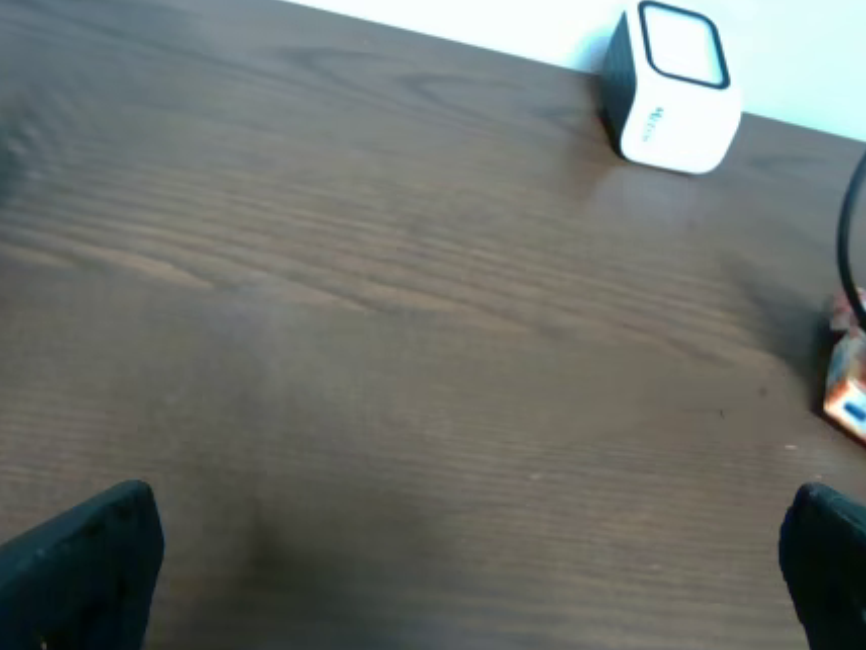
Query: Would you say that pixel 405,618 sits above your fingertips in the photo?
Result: no
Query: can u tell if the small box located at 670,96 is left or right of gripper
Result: right
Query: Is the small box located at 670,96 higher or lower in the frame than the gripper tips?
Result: higher
